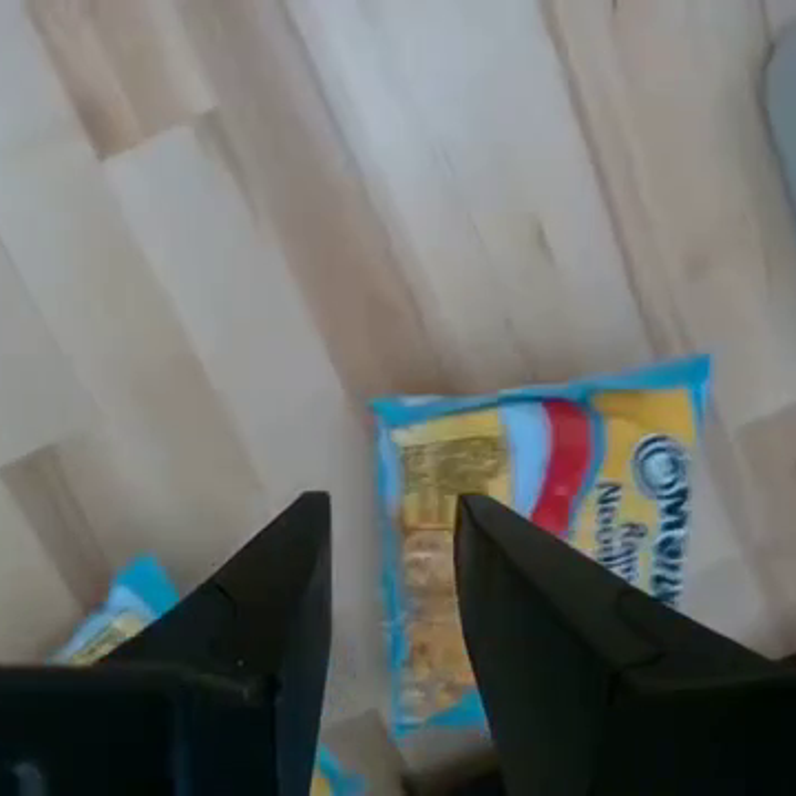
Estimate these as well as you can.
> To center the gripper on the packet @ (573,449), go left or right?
right
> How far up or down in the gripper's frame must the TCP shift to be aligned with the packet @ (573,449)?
38 millimeters down
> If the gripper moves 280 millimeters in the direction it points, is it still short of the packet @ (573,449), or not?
no
